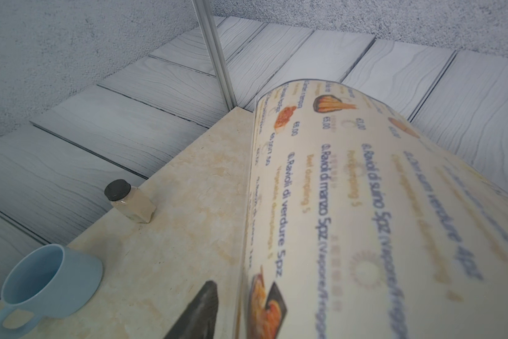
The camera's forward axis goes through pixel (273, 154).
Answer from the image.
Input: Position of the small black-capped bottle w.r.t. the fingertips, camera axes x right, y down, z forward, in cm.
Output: -27.9, 1.4, 30.6
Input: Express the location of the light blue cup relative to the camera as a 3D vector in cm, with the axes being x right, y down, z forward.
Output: -34.2, 17.0, 31.4
